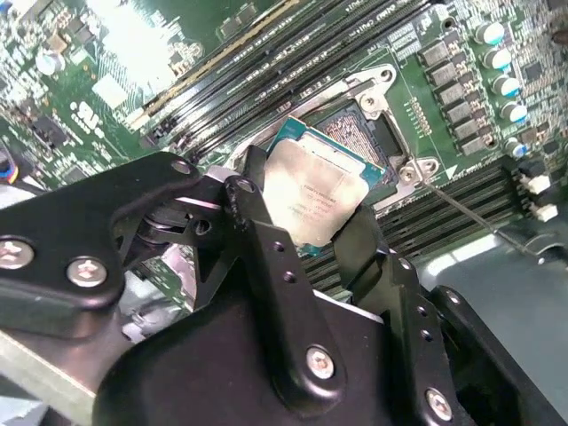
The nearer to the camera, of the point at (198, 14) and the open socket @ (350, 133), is the point at (198, 14).
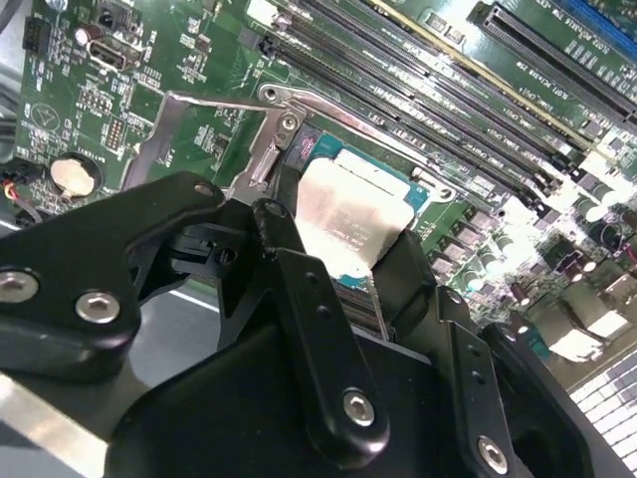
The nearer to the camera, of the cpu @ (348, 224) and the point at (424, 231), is the cpu @ (348, 224).
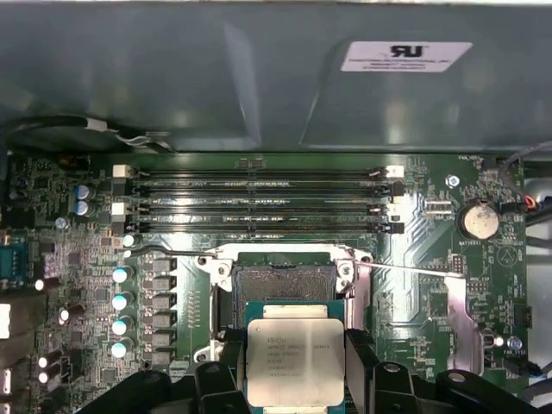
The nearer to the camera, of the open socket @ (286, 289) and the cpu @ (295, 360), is the cpu.
